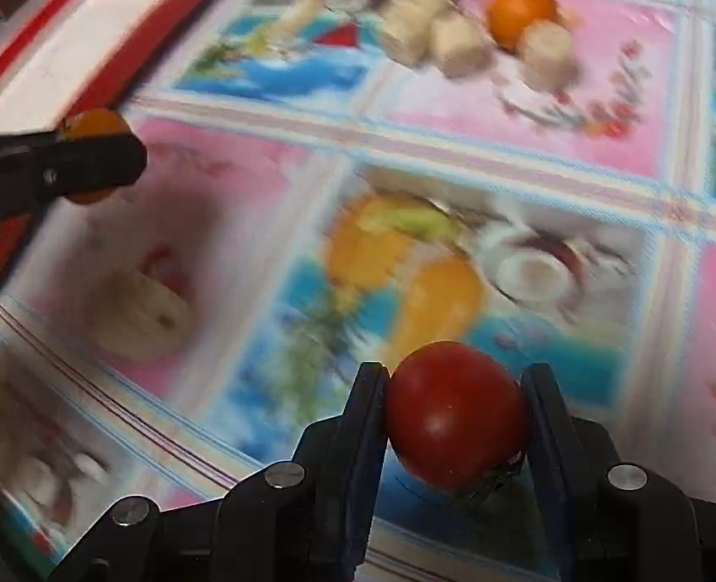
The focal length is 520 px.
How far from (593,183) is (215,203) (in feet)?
0.526

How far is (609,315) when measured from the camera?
15.8 centimetres

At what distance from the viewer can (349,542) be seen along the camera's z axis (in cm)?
7.1

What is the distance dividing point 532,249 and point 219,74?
8.00 inches

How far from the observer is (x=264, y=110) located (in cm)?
24.6

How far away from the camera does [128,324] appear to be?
0.567ft

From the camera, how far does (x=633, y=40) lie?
21.1 centimetres

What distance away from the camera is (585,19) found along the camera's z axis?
0.225m

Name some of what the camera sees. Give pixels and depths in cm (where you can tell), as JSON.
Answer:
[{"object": "tray", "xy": [116, 33]}, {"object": "red tomato", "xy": [456, 412], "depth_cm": 9.8}]

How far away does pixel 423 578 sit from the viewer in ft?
0.442

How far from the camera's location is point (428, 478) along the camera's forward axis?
0.105m

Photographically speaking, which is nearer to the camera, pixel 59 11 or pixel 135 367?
pixel 135 367

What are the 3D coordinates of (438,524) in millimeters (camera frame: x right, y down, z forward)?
(21, 69, 142)

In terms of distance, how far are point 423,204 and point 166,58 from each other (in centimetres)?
21.6

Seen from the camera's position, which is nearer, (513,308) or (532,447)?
(532,447)

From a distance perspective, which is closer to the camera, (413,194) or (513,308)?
(513,308)

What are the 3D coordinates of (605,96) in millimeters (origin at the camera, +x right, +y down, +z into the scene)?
(108, -86, 200)

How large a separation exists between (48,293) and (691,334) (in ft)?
0.915
